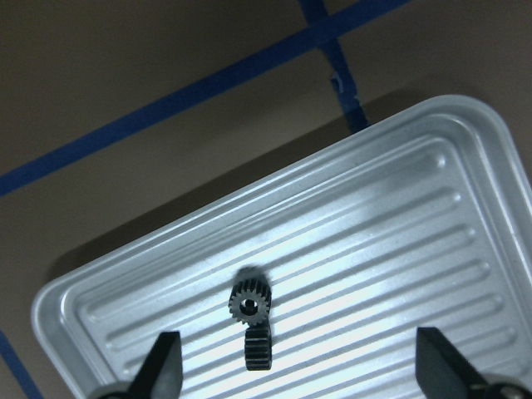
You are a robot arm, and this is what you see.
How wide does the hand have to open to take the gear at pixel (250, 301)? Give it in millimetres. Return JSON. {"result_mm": 20}
